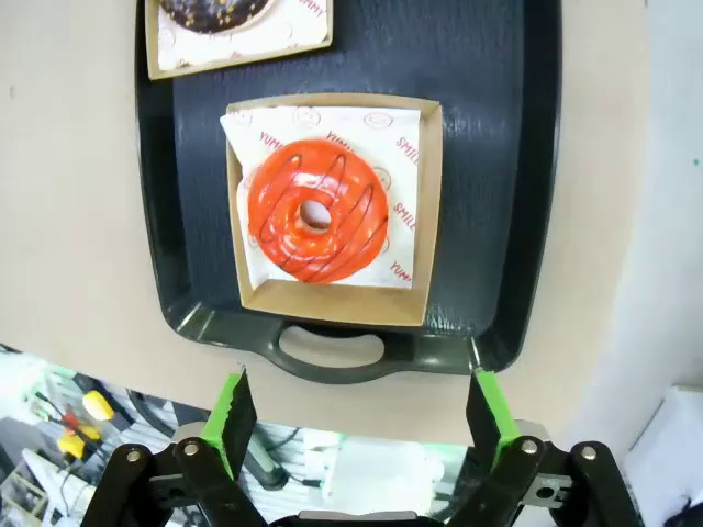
[INFO] camera-nearest of the red donut at (316,211) and the surface at (588,401): the red donut at (316,211)
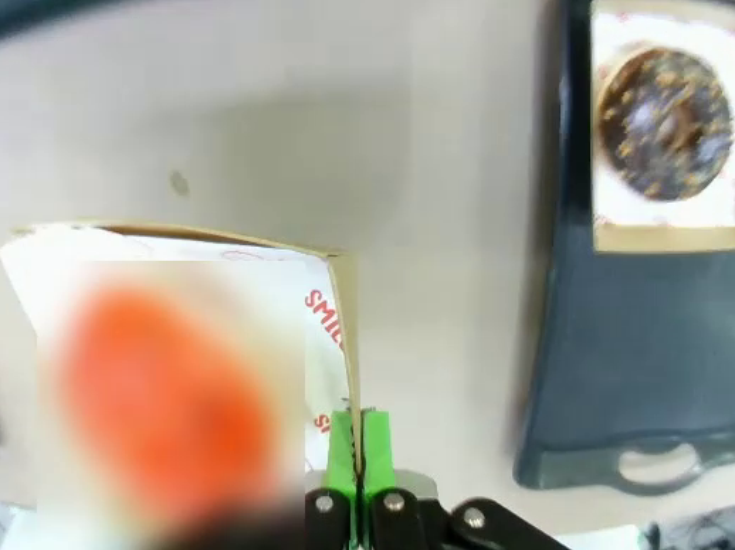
[INFO] camera-nearest of the surface at (629,336) and the chocolate donut at (664,114): the chocolate donut at (664,114)
